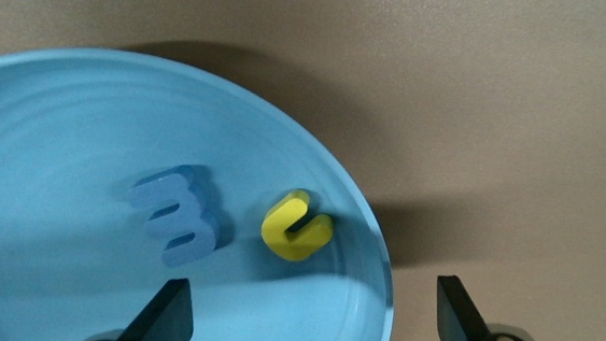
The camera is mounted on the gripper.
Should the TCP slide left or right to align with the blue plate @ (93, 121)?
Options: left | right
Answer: left
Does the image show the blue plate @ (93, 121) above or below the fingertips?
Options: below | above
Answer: above
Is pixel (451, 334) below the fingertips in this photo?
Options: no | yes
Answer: yes
